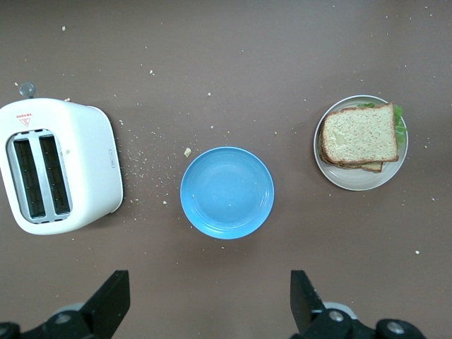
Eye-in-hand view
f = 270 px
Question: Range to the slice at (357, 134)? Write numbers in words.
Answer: Fifty-two centimetres

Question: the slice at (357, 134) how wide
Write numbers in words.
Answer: Fourteen centimetres

